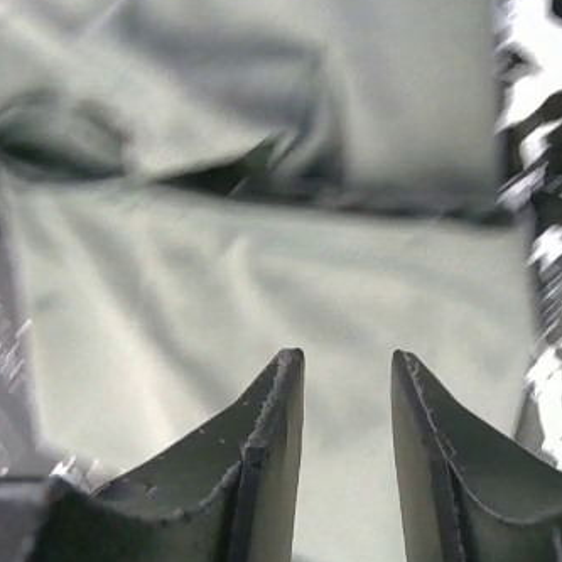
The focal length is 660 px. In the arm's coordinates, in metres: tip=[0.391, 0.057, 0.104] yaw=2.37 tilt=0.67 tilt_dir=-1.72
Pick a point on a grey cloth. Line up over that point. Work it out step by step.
Grey cloth: pixel (201, 17)
Spot straight below the gripper: (460, 252)
Offset right in the picture: about -0.097 m
Offset up in the picture: about 0.078 m
Picture right, in the arm's axes = (cos(yaw), sin(yaw)) = (cos(2.37), sin(2.37)) = (-0.717, 0.697)
Picture up, in the arm's axes = (-sin(yaw), cos(yaw)) = (-0.697, -0.717)
Move = offset right * picture right + offset up * picture up = -0.097 * (-0.717, 0.697) + 0.078 * (-0.697, -0.717) = (0.015, -0.124) m
New position = tip + move = (0.391, 0.057) + (0.015, -0.124) = (0.406, -0.067) m
Distance to move = sqrt(0.015^2 + (-0.124)^2) = 0.125 m
Lined up before moving (within 0.02 m)? 0.125 >= 0.02, so no
